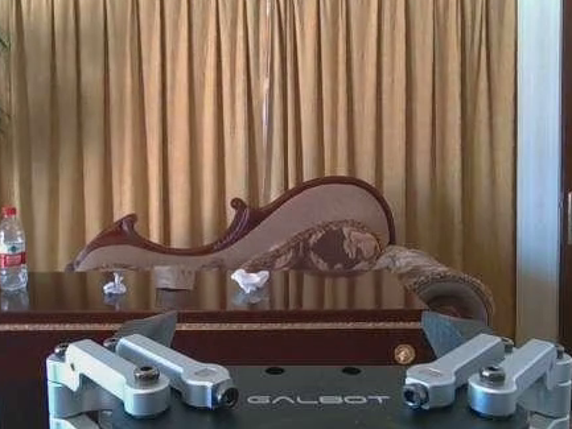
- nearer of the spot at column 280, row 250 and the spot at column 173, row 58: The spot at column 280, row 250.
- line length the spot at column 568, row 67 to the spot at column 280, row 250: 1.55 m.
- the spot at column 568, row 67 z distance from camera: 2.33 m.
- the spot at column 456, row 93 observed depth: 3.25 m.
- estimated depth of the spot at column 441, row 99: 3.27 m.
